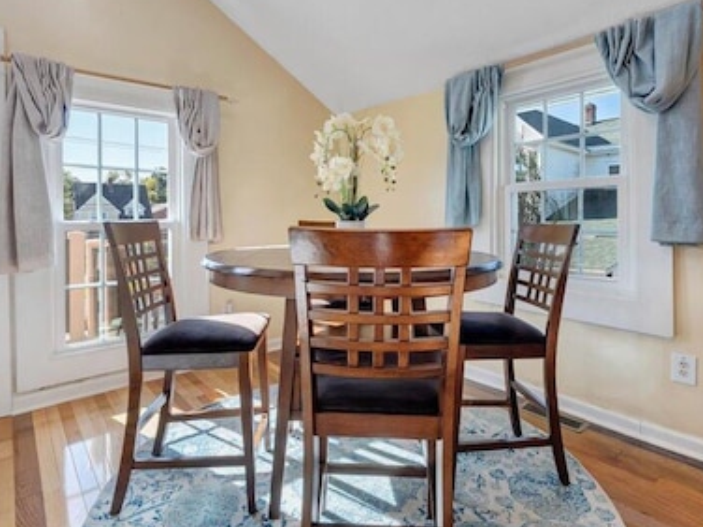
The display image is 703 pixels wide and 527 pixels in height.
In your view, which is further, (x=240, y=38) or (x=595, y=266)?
(x=240, y=38)

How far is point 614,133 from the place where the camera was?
2.19 meters

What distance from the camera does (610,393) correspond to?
224cm

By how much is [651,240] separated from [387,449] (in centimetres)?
149

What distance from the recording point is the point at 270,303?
3594 millimetres

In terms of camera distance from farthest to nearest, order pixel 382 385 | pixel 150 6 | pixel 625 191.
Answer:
pixel 150 6, pixel 625 191, pixel 382 385

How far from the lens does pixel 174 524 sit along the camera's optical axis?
1.60m

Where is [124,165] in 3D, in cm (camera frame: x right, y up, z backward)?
(-144, 64, -281)

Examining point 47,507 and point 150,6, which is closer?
point 47,507

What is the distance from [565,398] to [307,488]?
1745 mm

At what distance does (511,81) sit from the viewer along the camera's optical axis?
2.51 metres

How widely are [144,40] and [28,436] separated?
2318mm

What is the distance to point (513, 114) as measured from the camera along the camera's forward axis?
2.62 meters

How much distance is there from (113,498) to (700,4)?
2.95 meters

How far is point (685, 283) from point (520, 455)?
104 cm

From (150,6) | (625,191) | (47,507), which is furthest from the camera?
(150,6)

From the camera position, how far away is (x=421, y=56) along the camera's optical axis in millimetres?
2760

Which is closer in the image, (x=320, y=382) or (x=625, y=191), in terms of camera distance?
(x=320, y=382)

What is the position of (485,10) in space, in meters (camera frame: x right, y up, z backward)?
(0.72, 1.37, -2.27)

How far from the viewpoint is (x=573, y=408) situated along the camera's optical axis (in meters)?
2.38

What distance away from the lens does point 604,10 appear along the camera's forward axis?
1979mm

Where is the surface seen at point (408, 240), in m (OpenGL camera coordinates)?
(0.13, 0.06, -1.03)

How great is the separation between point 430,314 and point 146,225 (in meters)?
1.28
